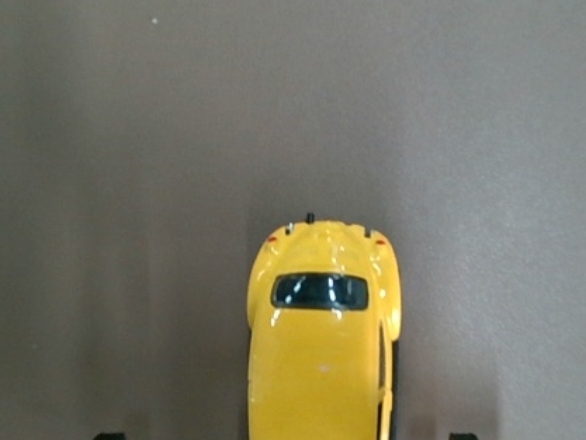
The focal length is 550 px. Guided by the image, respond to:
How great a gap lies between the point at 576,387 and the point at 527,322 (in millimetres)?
25

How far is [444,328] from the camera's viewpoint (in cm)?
17.1

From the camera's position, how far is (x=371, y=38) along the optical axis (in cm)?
18.0

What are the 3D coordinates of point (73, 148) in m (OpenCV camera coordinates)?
(-0.075, -0.024, 0.191)

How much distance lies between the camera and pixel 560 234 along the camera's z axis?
0.168 m

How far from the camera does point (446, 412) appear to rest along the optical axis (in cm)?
16.9

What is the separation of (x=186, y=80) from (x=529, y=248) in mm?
125

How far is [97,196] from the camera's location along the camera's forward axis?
0.619 ft

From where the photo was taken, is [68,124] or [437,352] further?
[68,124]

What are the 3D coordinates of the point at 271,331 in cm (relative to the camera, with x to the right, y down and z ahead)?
(-0.5, 3.0, 14.4)

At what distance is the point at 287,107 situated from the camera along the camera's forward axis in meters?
0.182

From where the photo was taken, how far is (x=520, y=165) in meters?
0.171

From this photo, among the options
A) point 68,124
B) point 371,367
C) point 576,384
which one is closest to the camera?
point 371,367

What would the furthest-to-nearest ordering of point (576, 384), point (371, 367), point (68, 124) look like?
point (68, 124) > point (576, 384) > point (371, 367)

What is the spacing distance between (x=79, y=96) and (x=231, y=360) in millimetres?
104

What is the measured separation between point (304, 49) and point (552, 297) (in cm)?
11.4

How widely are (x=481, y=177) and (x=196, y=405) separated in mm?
119

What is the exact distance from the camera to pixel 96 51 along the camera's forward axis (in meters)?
0.192

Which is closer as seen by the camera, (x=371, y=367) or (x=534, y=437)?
(x=371, y=367)

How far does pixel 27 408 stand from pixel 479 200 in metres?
0.166

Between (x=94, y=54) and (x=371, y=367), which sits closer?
(x=371, y=367)

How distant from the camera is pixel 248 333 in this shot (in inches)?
7.04

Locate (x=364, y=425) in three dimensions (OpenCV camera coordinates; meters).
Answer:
(0.019, 0.053, 0.138)
